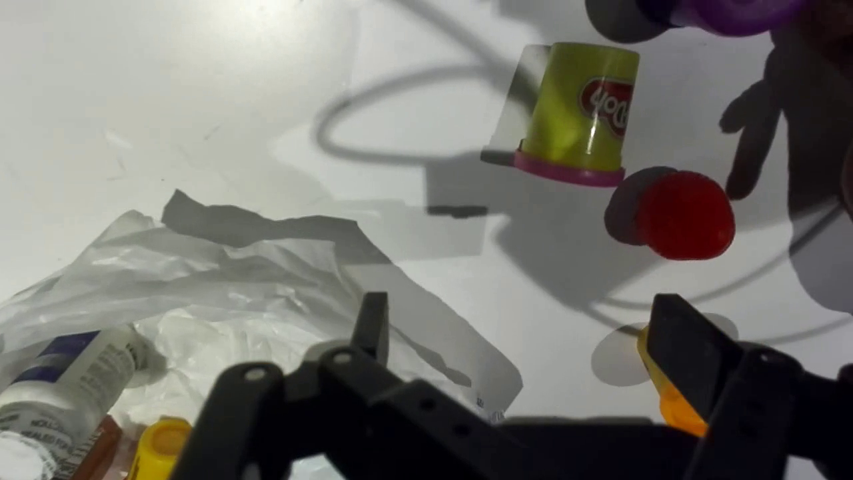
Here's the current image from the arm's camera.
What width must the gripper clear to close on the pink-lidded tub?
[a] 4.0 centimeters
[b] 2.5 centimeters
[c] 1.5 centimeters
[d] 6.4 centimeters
[a] 4.0 centimeters
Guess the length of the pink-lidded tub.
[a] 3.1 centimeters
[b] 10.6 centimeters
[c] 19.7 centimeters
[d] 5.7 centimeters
[d] 5.7 centimeters
